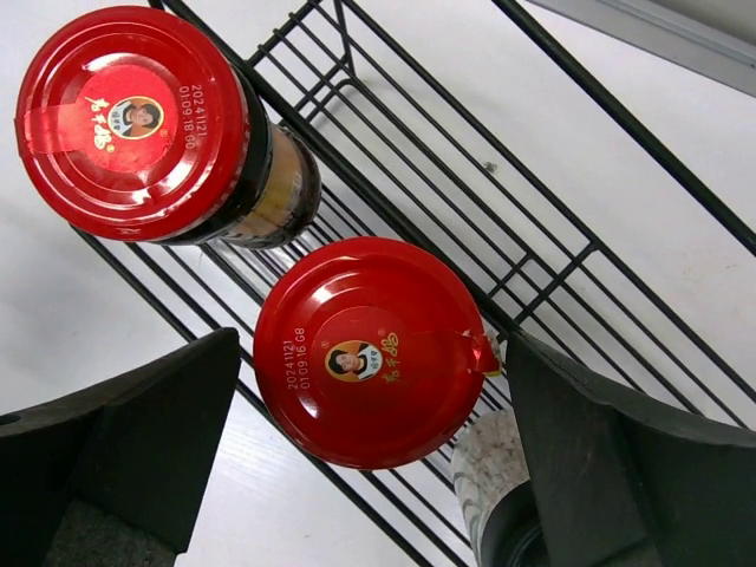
The along-axis distance from the fingertips to the rack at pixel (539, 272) works out to 182 mm.
The red-lidded jar at pixel (148, 142) lies to the gripper's left.
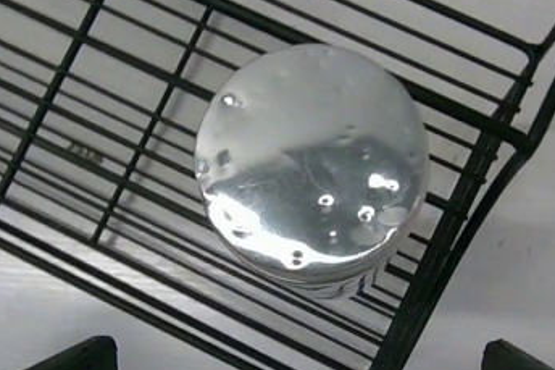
The along-axis distance from the fingertips to the rack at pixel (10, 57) works out to 333 mm.
The rack lies to the gripper's left.
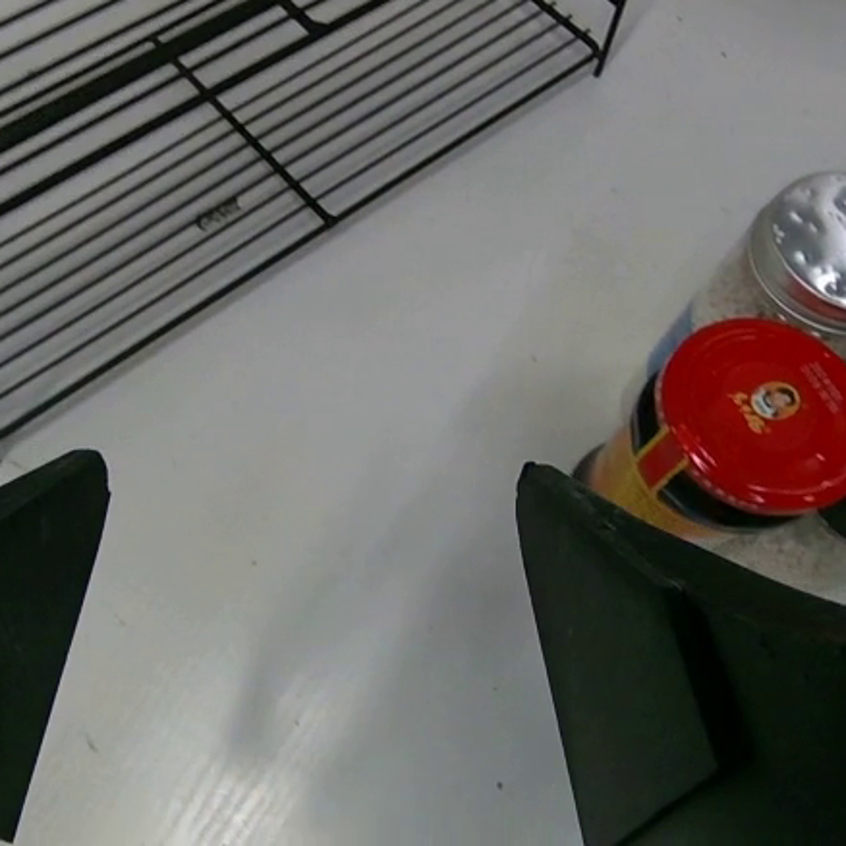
The along-axis distance from the fingertips to the red-lidded jar at pixel (748, 435) works out to 55 mm.
The red-lidded jar at pixel (748, 435) lies to the gripper's right.
